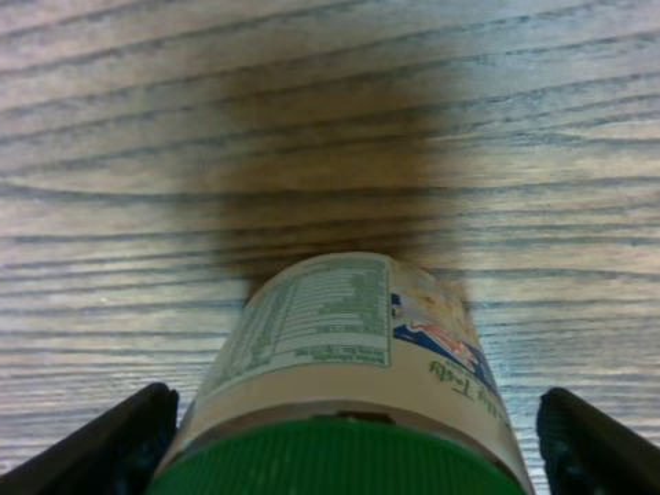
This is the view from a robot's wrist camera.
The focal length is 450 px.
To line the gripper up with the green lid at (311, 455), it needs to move 0.7 centimeters left.
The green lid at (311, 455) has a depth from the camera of 5.6 centimeters.
